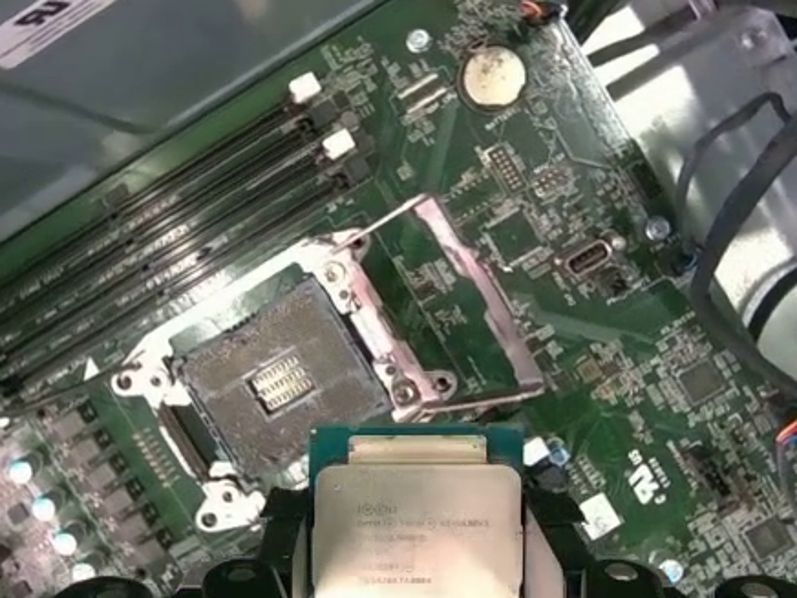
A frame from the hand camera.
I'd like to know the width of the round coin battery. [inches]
0.9 inches
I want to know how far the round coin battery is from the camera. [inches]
9.3 inches
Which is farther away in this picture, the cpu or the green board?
The green board
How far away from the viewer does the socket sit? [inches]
9.8 inches
